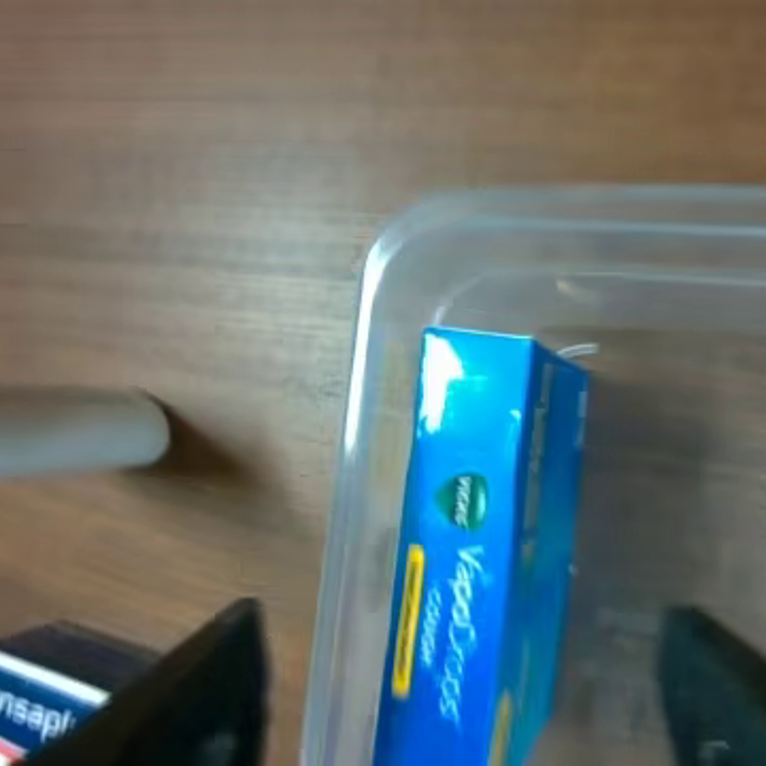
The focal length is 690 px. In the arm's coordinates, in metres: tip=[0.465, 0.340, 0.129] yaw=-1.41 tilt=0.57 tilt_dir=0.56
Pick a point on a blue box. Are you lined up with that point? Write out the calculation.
Blue box: at (490, 507)
Spot straight below the gripper: (572, 535)
Gap right in the image ~ -0.010 m
Gap up in the image ~ 0.013 m
Image right, in the arm's axes = (cos(yaw), sin(yaw)) = (cos(-1.41), sin(-1.41)) = (0.160, -0.987)
Image up, in the arm's axes = (-sin(yaw), cos(yaw)) = (0.987, 0.160)
Move = gap right * image right + gap up * image up = -0.010 * (0.160, -0.987) + 0.013 * (0.987, 0.160) = (0.011, 0.012) m
Target = tip + move = (0.465, 0.340) + (0.011, 0.012) = (0.476, 0.352) m
Distance to move = sqrt(0.011**2 + 0.012**2) = 0.016 m
Lined up (within 0.02 m)? 0.016 < 0.02, so yes
